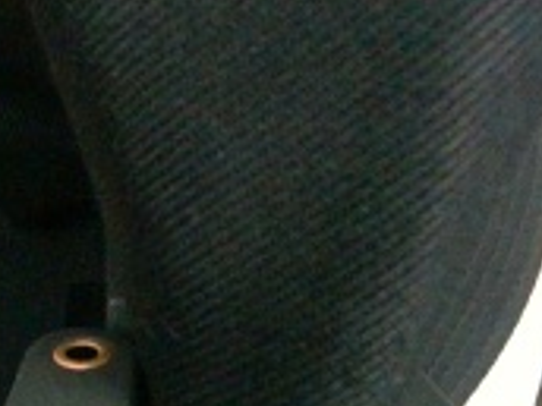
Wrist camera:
Is the point at <80, 344> out past 4cm from the camera?
Options: No | Yes
Answer: Yes
Say the depth of the point at <442, 29>.
Options: 2.9cm | 5.6cm
Answer: 5.6cm
Depth to the point at <398, 121>, please.
Options: 2.9cm | 5.8cm
Answer: 5.8cm
Please report the distance between the lens and the point at <228, 218>.
Options: 6.1cm | 10.7cm | 3.4cm
Answer: 6.1cm
Along the viewing direction, how far away is the point at <215, 350>?
Options: 3.8cm | 11.0cm | 6.5cm
Answer: 6.5cm
What's the camera depth reading for the point at <152, 168>?
Options: 4.0cm | 6.1cm
Answer: 6.1cm
